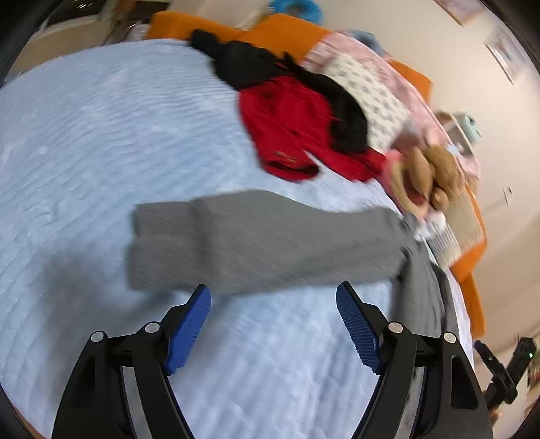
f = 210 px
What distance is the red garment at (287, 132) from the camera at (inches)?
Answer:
Around 15.4 inches.
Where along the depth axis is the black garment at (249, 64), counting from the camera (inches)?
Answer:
Around 17.3 inches.
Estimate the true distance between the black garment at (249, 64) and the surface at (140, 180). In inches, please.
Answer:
Around 19.7 inches.
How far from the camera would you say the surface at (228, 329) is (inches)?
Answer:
Around 6.1 inches.
